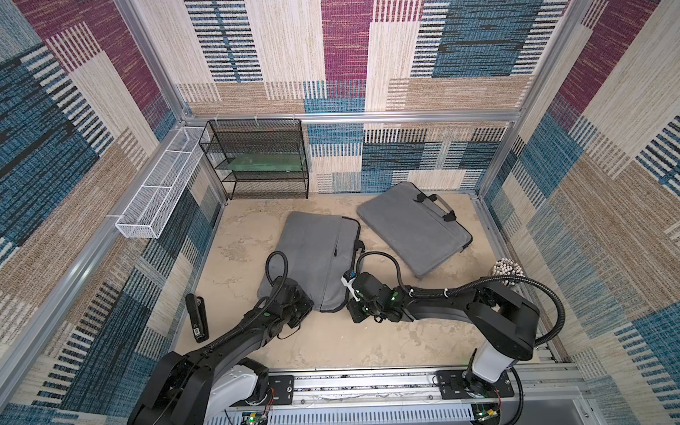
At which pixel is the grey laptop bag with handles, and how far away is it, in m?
(424, 236), 1.036 m
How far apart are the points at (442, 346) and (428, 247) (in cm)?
34.7
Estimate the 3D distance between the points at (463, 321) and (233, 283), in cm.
76.9
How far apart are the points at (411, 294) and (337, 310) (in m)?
0.329
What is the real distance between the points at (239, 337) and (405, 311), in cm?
36.5
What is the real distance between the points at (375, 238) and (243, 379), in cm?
65.6
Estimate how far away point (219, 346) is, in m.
0.502
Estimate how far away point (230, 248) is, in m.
1.059
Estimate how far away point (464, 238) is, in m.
1.039
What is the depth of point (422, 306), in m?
0.586
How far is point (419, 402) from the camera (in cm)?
73.5
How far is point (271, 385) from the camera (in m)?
0.754
